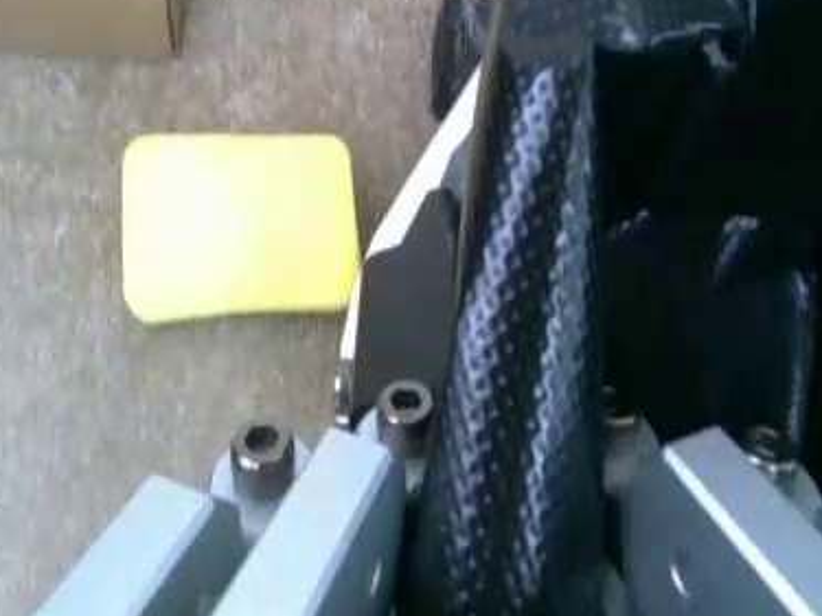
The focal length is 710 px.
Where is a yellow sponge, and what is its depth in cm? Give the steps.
Pixel: (237, 220)
Opposite edges: (123, 229), (356, 229)
Span in the image = 356 - 123 = 233 px
True span ≈ 11.2 cm
Distance from the camera = focal length · true span / span in the image = 710 · 11.2 / 233 = 34.1 cm
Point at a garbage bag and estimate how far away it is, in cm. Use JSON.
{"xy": [788, 187], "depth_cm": 12.4}
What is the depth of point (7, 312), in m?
0.329
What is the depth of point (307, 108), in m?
0.397
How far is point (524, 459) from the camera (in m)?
0.087
